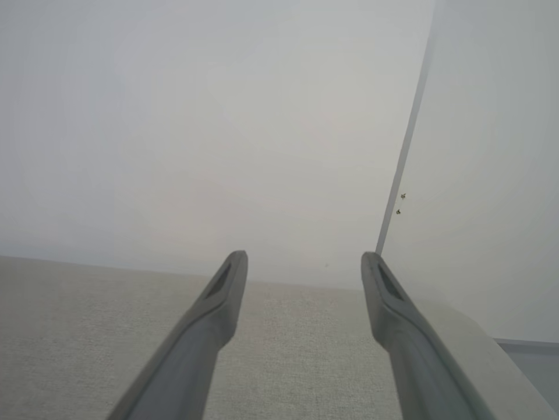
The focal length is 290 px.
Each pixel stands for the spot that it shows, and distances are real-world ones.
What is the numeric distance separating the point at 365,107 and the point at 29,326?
54.5cm

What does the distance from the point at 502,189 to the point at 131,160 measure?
766mm

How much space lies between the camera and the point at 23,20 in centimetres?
45.6

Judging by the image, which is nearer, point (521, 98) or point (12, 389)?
point (12, 389)

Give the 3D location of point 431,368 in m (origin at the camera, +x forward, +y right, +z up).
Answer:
(0.061, 0.033, -0.035)

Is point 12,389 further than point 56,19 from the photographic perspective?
No

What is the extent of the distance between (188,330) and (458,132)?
0.644 metres

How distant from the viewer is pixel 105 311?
1.136ft

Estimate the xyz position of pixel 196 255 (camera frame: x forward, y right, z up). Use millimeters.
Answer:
(609, -171, -95)

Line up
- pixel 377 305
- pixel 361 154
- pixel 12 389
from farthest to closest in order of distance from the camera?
1. pixel 361 154
2. pixel 12 389
3. pixel 377 305

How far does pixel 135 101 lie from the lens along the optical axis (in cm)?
50.1

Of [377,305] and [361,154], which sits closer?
[377,305]

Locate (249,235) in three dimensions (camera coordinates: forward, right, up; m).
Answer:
(0.592, -0.060, -0.052)

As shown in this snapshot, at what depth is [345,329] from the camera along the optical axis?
0.357 metres

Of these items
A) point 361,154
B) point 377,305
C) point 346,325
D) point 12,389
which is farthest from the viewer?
point 361,154

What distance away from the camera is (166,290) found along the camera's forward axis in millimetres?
400

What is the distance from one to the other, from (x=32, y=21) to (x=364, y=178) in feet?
1.992

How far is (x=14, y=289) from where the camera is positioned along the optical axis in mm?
376

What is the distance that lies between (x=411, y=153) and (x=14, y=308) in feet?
2.180

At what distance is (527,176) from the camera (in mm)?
589

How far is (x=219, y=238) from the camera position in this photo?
0.595 m

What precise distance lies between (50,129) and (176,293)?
15.15 inches

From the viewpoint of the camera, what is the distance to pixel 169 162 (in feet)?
1.770
